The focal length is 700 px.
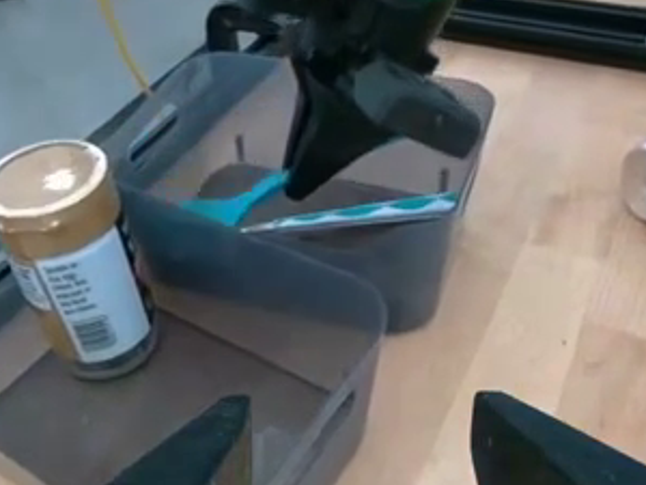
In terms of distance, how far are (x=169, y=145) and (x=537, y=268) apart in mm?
249

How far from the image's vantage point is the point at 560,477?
0.250 feet

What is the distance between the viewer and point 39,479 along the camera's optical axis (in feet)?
0.980

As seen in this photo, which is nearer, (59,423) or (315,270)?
(315,270)

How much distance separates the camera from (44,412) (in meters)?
0.348

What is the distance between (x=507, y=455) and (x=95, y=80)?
2508mm

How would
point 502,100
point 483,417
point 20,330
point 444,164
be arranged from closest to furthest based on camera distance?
point 483,417
point 20,330
point 444,164
point 502,100

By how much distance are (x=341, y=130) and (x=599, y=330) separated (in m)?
0.174

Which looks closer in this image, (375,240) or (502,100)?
(375,240)

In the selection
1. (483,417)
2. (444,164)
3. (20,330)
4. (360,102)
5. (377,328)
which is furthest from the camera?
(444,164)

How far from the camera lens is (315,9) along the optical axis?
0.338 metres

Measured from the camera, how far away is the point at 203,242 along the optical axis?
350mm

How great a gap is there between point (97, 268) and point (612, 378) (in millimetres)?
256

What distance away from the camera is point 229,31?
24.52 inches

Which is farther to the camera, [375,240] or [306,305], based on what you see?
[375,240]

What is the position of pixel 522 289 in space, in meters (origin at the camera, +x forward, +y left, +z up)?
(0.399, -0.112, -0.027)

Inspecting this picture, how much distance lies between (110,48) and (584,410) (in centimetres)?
253.0

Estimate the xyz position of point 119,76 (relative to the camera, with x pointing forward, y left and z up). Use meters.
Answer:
(2.398, 0.698, 0.564)

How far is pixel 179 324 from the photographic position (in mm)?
389

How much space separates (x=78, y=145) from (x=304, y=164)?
0.404 feet

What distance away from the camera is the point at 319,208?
453 mm

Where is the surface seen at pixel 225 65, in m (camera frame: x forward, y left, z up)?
(0.451, 0.063, 0.112)

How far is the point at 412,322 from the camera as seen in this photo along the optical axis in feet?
1.243
